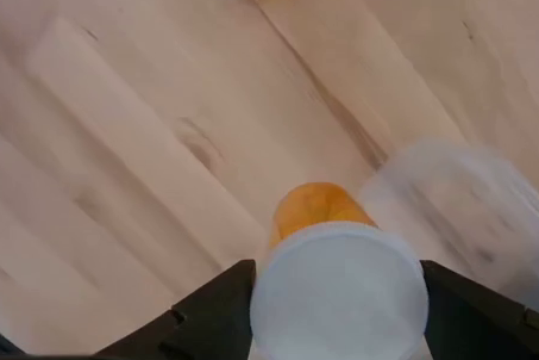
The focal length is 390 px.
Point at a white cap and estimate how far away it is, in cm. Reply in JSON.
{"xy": [339, 299], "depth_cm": 9.2}
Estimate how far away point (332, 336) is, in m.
0.094
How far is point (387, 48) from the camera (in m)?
0.221
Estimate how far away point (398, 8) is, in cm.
21.4
